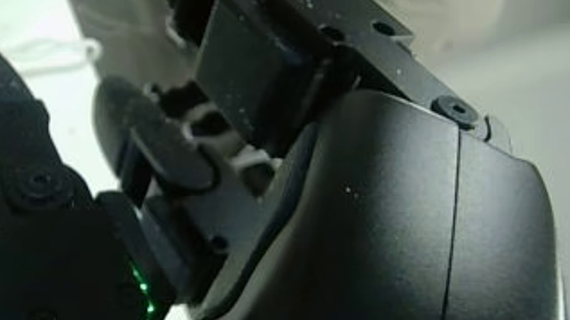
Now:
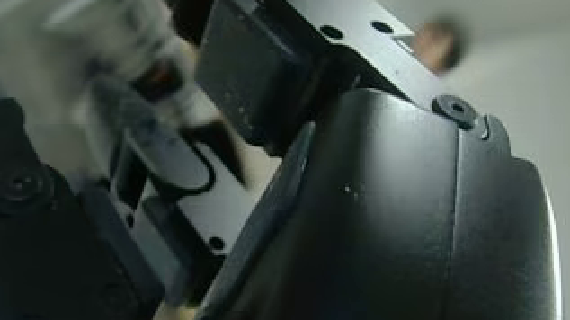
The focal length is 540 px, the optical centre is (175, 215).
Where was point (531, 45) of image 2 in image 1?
out of view
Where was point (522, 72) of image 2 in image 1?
out of view
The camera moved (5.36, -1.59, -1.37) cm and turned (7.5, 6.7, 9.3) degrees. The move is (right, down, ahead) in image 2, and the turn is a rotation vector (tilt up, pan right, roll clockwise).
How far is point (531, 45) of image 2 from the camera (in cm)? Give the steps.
In image 1: out of view, so can't triangulate
Estimated depth ≈ 350.2 cm
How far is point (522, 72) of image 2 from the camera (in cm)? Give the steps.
In image 1: out of view, so can't triangulate
Estimated depth ≈ 357.7 cm
